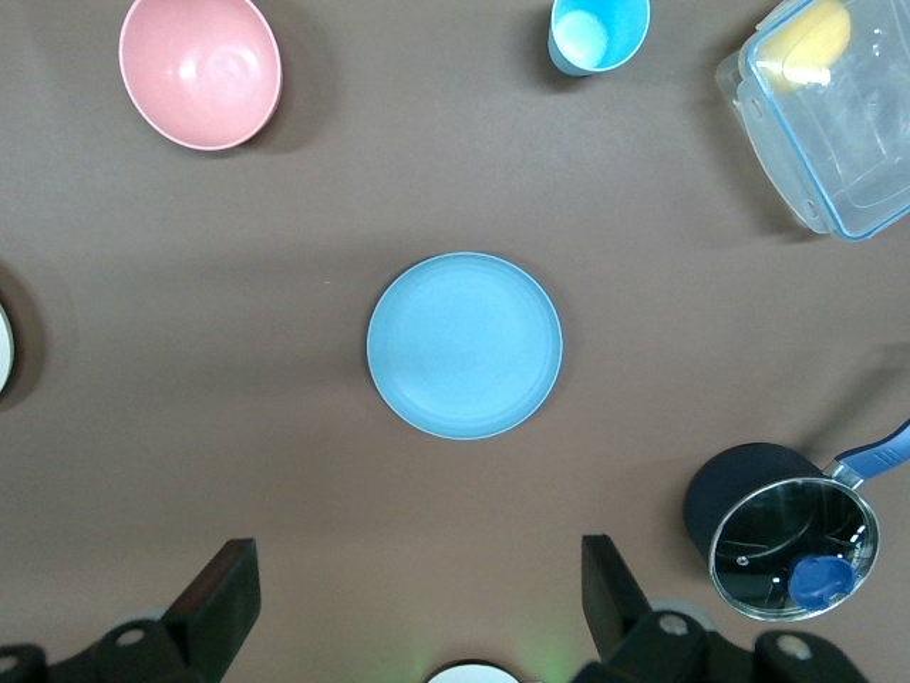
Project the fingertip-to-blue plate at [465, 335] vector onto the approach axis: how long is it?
About 16.6 inches, forward only.
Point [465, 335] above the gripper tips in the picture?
Yes.
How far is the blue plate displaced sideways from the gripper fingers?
Approximately 0.9 inches to the right.
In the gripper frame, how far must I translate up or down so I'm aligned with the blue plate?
Move 0.8 inches up.
